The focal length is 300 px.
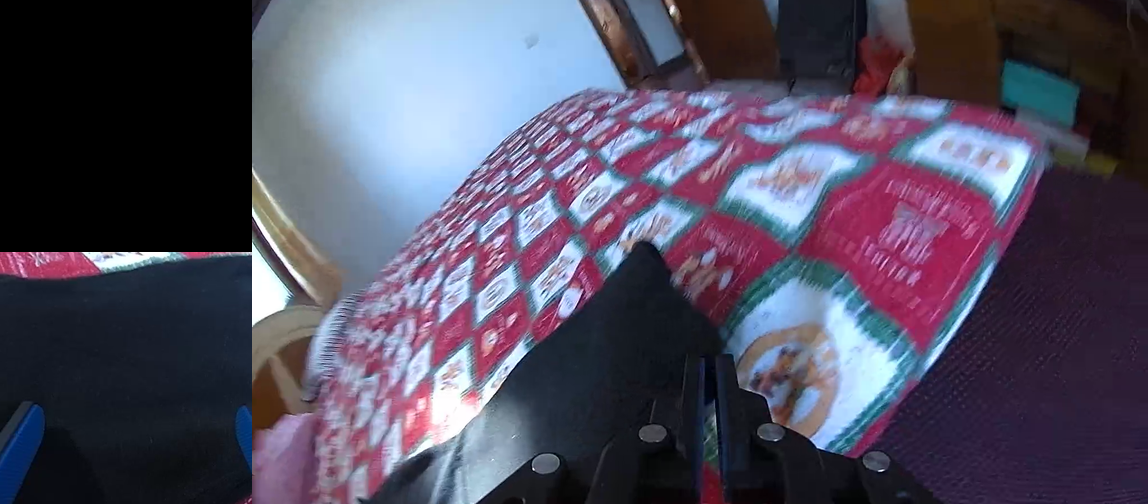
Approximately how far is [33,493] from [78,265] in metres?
0.182

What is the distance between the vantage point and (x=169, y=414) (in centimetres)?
13.6

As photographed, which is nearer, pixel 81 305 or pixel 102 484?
pixel 102 484

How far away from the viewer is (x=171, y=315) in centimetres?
17.8

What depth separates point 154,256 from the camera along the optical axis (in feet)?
0.815

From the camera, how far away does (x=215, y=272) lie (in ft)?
0.695

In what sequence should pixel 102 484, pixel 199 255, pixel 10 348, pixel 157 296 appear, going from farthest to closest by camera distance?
pixel 199 255 > pixel 157 296 > pixel 10 348 > pixel 102 484

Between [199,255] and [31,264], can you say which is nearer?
[31,264]

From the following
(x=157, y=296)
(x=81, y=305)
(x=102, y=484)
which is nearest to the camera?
(x=102, y=484)

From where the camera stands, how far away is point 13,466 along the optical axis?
0.276 ft

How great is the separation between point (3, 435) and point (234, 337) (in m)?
0.145

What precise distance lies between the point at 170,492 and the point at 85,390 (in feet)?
0.194

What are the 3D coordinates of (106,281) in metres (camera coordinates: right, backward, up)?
(-0.012, -0.180, 0.061)

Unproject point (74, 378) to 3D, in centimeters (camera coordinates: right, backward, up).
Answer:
(-2.4, -13.8, 0.0)

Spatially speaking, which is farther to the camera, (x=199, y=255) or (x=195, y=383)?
(x=199, y=255)

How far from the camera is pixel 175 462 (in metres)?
0.124

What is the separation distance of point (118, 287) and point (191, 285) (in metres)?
0.054

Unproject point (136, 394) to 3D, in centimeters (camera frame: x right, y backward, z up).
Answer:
(0.5, -13.9, -0.8)

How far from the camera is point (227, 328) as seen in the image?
181mm

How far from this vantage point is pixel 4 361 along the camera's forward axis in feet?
0.440

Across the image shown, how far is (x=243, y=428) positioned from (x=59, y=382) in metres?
0.082

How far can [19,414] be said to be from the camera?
0.329 ft

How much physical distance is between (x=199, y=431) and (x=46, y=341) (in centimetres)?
8.6
